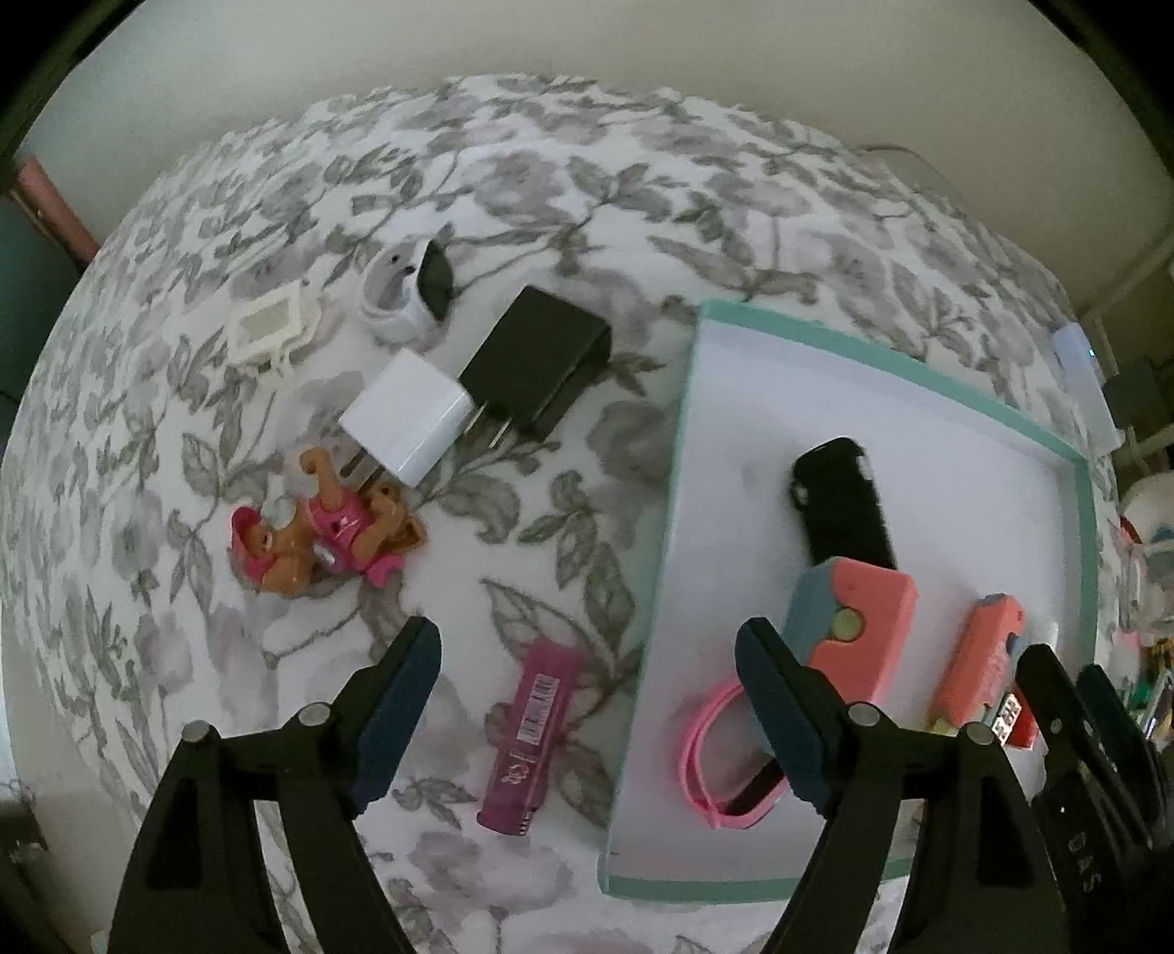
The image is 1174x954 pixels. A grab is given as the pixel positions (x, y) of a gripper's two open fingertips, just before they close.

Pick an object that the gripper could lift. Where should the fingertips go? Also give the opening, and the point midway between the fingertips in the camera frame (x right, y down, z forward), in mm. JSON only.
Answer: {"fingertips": [[346, 296], [467, 282]], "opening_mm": 68, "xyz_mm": [-91, -108, 196]}

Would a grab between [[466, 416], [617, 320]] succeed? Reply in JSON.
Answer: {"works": false, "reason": "finger_hits_object"}

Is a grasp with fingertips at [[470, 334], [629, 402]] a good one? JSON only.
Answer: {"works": true}

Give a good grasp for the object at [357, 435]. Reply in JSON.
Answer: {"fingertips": [[433, 346], [492, 452]]}

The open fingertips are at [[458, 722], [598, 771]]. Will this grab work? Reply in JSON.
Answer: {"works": true}

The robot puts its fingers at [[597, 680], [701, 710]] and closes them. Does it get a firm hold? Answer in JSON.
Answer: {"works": false, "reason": "misses"}

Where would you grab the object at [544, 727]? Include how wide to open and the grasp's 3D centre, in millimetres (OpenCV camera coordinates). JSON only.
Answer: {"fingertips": [[476, 724], [583, 758]], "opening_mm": 42, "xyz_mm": [-21, 89, 151]}

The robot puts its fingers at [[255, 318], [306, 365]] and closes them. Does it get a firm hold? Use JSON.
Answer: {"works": true}

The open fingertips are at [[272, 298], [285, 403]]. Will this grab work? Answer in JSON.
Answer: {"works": true}

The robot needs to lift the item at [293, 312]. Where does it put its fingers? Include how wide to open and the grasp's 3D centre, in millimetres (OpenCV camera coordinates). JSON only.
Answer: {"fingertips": [[230, 374], [335, 313]], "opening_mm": 75, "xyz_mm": [-165, -86, 192]}

